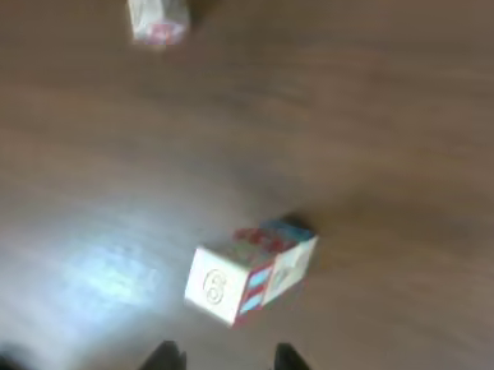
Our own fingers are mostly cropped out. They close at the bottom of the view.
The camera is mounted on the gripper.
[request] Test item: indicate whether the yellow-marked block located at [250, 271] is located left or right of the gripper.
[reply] right
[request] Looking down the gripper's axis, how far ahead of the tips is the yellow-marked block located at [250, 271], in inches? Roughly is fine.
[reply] 4 inches
